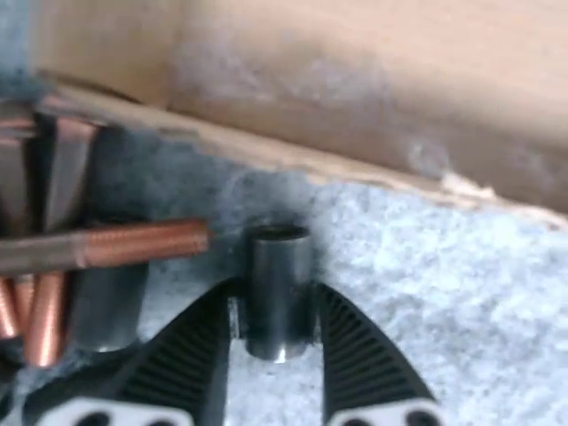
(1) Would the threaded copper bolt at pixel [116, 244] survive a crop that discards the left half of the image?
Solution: No
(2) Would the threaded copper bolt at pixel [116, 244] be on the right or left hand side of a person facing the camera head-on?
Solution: Right
